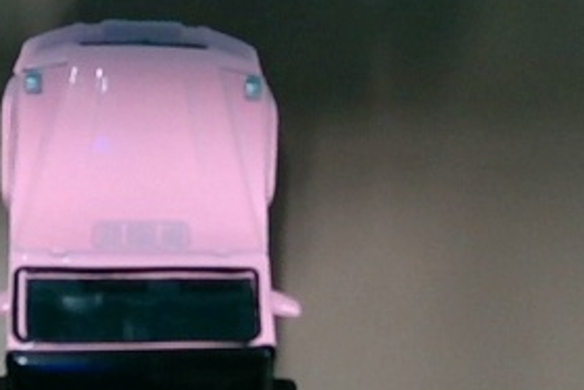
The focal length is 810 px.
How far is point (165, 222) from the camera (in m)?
0.147
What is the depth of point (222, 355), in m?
0.139
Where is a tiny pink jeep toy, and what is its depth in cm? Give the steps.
Position in the image: (138, 124)
Opposite edges: (136, 21), (136, 347)
Apparent span = 347 - 21 = 326 px
Physical span ≈ 6.2 cm
Depth = focal length × physical span / apparent span = 810 × 6.2 / 326 = 15.4 cm
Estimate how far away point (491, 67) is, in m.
0.202
